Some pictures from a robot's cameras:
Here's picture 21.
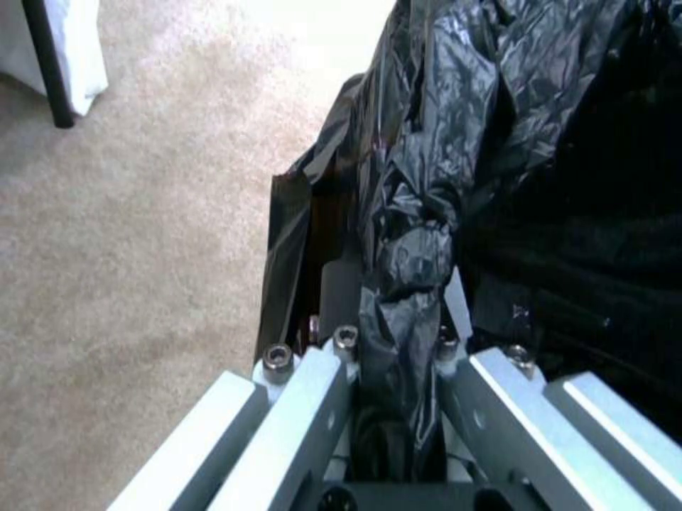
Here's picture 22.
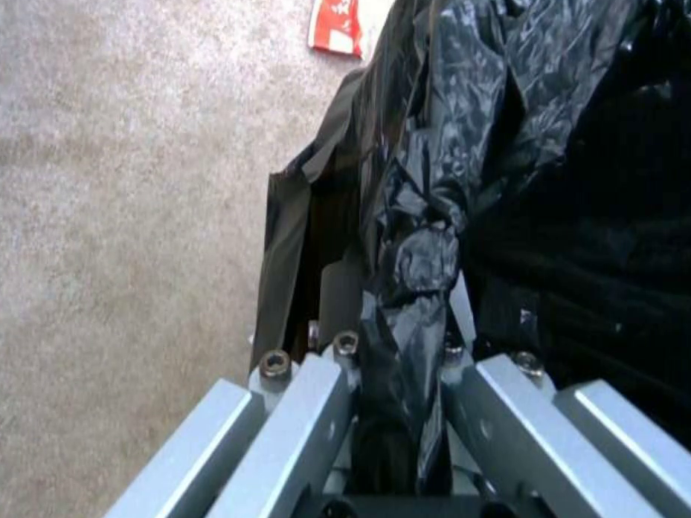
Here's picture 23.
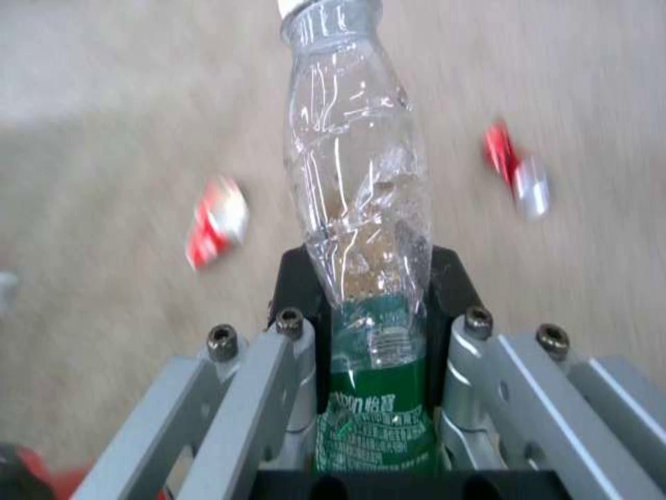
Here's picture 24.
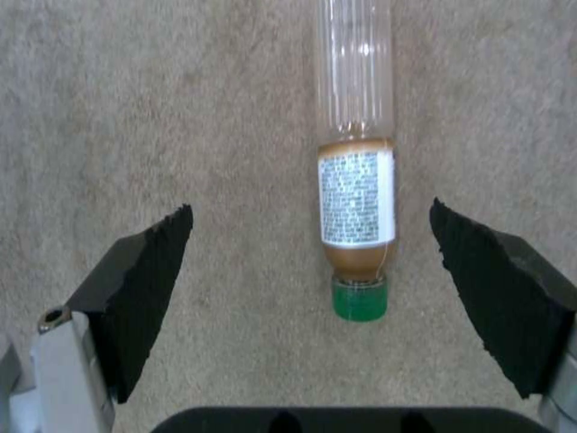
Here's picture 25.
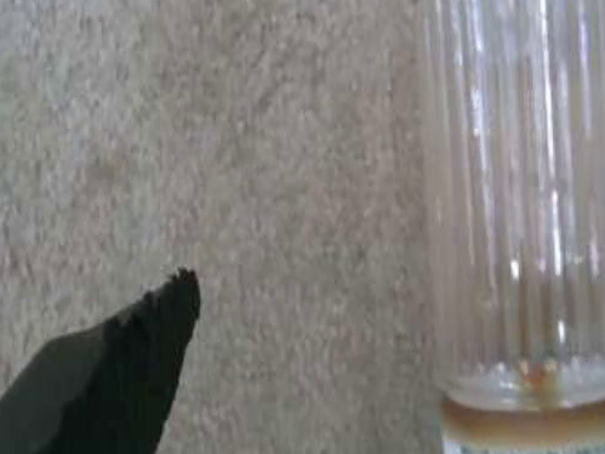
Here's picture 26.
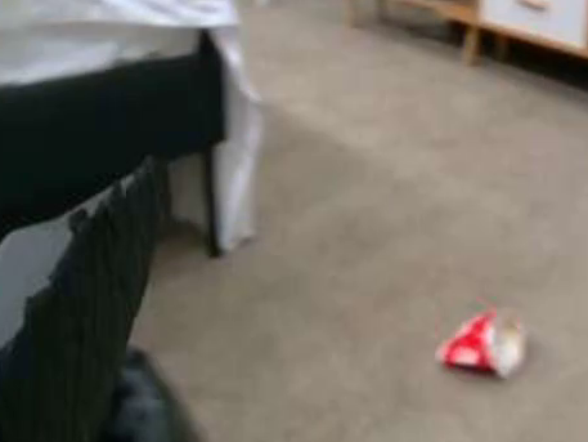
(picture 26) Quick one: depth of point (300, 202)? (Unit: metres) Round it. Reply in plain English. The scene depth at point (300, 202) is 1.54m.
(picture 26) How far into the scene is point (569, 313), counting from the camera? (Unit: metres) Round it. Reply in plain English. Point (569, 313) is at a depth of 1.14m.
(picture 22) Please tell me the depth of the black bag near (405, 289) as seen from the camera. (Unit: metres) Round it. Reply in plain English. From where the picture was taken, the black bag near (405, 289) is about 0.09m away.
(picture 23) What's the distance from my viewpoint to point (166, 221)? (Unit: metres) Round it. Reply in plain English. The scene depth at point (166, 221) is 0.78m.
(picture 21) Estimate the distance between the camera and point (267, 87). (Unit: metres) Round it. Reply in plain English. The estimated depth of point (267, 87) from the camera is 0.78m.
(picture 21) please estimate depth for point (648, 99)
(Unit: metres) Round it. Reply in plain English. Looking through the camera, point (648, 99) is about 0.15m away.
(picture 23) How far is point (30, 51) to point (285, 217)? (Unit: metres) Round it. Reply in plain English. Taking depth into account, point (30, 51) and point (285, 217) are 1.56m apart.
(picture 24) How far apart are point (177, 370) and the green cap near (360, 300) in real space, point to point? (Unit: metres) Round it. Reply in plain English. The estimated distance from the green cap near (360, 300) to point (177, 370) is 0.21m.
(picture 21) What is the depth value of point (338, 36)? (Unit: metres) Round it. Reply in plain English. Point (338, 36) lies at roughly 1.02m from the camera.
